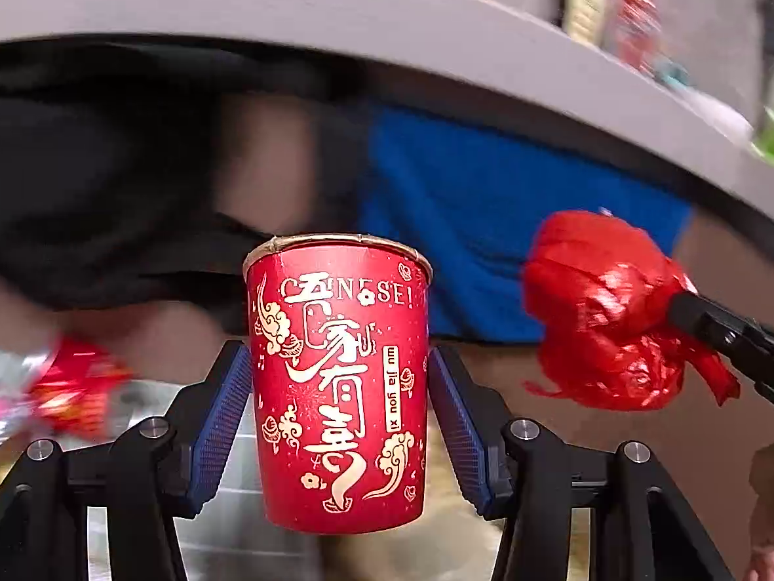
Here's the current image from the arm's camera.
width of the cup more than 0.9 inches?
Yes
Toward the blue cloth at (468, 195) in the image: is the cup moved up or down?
Up
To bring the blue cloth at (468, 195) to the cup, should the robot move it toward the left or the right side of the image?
Left
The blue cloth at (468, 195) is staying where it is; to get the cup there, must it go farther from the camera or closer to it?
Farther
